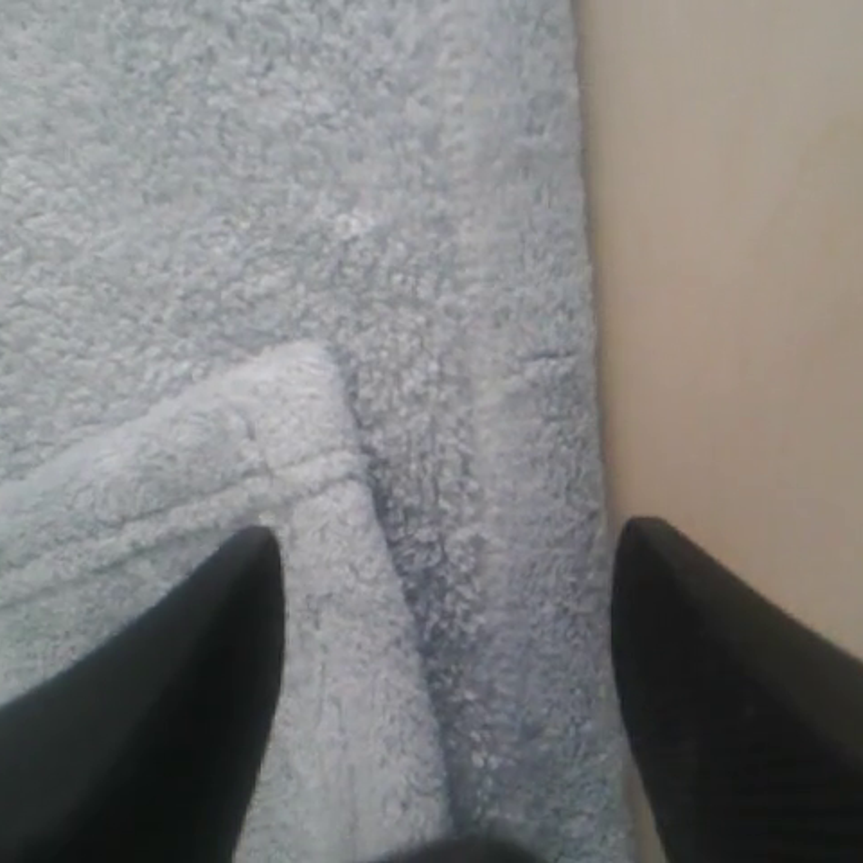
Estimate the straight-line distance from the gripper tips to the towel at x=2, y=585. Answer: 10 cm
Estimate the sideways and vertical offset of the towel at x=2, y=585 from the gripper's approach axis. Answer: left: 8 cm / down: 2 cm
